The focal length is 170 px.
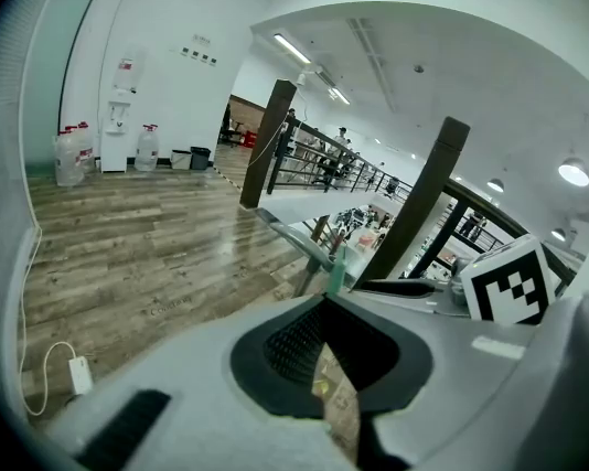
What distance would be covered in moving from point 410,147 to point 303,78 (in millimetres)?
4851

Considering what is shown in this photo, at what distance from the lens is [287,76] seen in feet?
13.137

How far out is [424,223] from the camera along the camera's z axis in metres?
0.769

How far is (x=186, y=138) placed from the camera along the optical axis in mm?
1905

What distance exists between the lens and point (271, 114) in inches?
50.38

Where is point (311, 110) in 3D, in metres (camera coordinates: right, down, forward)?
(0.533, -4.830, 5.369)

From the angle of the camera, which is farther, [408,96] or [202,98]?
[408,96]

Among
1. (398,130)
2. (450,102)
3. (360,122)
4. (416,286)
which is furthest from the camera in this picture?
(360,122)

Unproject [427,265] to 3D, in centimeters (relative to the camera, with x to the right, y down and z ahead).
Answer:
(77.3, 20.1, 79.9)

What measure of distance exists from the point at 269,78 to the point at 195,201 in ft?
16.177

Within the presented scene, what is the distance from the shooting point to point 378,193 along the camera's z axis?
5.932 metres

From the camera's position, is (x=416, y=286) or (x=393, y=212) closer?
(x=416, y=286)

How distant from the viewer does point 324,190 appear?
3.010m

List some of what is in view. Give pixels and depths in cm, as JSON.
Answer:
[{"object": "handle", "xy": [307, 247], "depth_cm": 24.9}]

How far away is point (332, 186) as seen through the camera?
352.1cm

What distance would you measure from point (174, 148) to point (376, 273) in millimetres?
2723

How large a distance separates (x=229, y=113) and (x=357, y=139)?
4.347 meters

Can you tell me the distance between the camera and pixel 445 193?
682 millimetres
